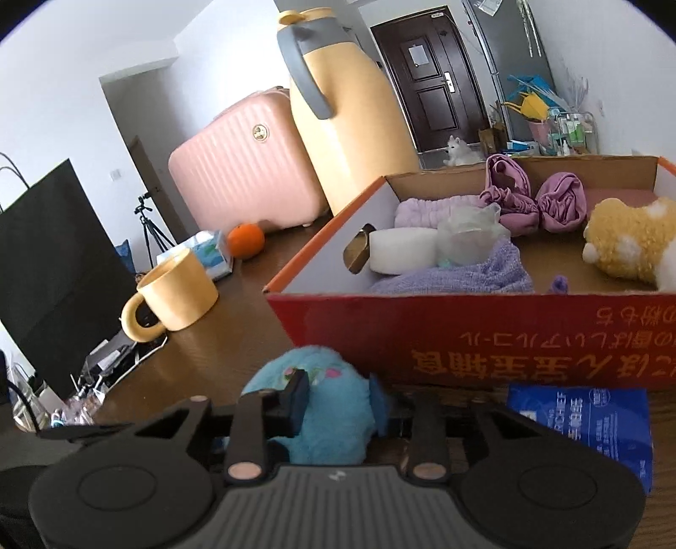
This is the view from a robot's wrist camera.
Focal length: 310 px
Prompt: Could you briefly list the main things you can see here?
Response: Mug, pink case, jug, open box, plush toys, blue packet, black bag, tripod

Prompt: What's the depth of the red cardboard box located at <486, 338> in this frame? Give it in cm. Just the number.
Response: 13.4

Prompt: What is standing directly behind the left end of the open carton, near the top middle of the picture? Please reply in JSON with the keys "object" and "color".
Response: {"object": "jug", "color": "yellow and grey"}

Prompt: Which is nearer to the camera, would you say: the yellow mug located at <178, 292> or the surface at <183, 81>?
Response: yellow mug located at <178, 292>

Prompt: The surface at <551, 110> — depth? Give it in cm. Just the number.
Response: 142.1

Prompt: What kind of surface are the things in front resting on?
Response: A brown wooden table

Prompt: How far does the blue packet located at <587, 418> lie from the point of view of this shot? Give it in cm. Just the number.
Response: 9.7

